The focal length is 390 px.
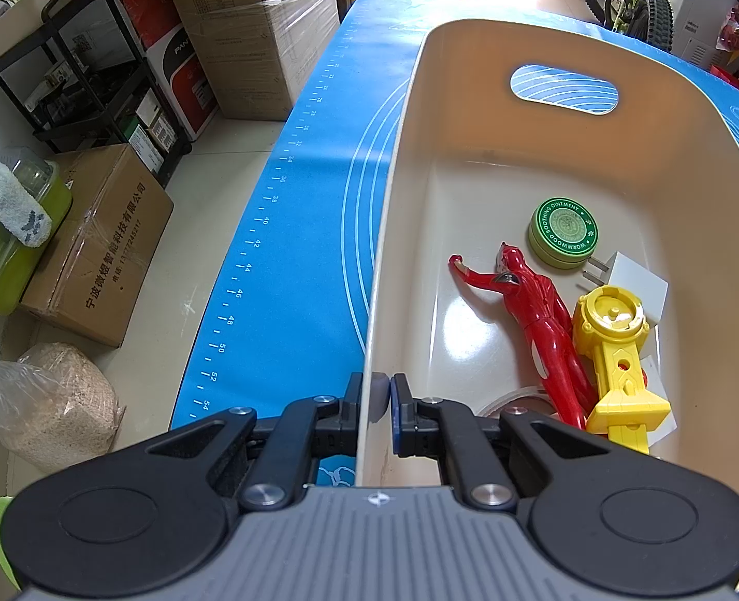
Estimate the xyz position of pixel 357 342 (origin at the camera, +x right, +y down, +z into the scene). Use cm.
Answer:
(-0.8, 2.6, 23.8)

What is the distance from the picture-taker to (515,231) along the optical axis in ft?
0.825

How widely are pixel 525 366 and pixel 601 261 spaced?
9.5 centimetres

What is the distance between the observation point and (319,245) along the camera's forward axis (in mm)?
266

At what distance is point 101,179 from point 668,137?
0.904m

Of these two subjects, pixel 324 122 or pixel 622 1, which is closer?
pixel 324 122

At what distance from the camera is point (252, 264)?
0.265 meters

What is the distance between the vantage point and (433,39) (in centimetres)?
17.7

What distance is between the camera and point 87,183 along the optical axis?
641mm

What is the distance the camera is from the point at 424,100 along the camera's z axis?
187 millimetres

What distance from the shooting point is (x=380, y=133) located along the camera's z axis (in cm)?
30.4

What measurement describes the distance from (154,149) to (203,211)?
227 mm

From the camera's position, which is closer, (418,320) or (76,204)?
(418,320)

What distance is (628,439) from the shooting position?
0.146 metres

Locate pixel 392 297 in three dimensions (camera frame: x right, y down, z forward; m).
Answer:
(0.009, -0.001, 0.150)

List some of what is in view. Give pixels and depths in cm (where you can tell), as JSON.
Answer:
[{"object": "green round tin", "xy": [564, 231], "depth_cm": 23.1}, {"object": "black rack", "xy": [95, 86]}, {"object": "cream bin", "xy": [379, 273], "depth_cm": 12.2}, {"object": "sack", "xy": [53, 408]}, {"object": "white plug adapter", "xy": [638, 283], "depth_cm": 20.6}, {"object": "yellow toy", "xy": [618, 356], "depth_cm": 16.9}]

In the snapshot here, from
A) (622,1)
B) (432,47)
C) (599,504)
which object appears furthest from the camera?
(622,1)

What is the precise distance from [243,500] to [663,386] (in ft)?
0.841
